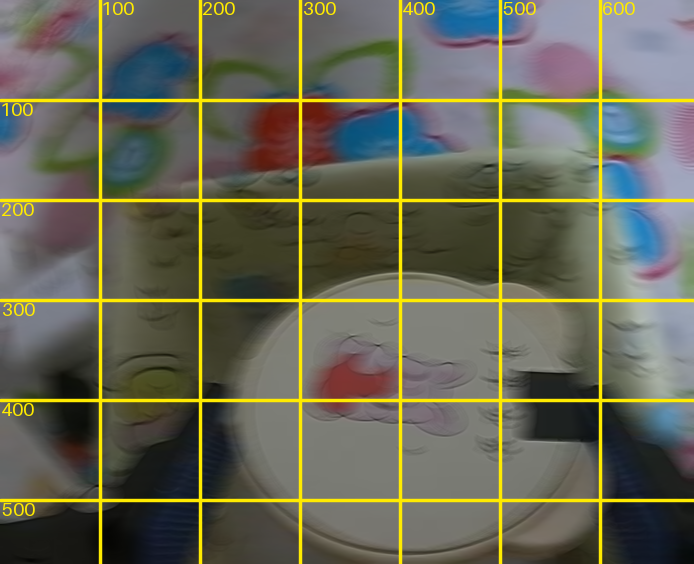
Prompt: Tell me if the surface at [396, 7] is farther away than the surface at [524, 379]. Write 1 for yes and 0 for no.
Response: 1

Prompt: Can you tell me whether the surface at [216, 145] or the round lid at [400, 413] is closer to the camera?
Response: It's the round lid at [400, 413].

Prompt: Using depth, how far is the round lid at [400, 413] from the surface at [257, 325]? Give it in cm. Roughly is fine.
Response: It comes to 14 cm.

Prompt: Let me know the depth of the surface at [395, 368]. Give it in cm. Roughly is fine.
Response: 11 cm.

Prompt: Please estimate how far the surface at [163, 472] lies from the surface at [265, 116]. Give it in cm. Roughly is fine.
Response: It's about 24 cm.

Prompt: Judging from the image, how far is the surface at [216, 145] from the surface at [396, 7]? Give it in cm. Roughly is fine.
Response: It's about 15 cm.

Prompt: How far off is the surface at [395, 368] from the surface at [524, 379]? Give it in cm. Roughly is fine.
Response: They're about 3 cm apart.

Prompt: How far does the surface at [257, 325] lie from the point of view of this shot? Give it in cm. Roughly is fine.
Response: Looks like 23 cm.

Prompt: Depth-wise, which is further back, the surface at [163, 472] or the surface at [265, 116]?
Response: the surface at [265, 116]

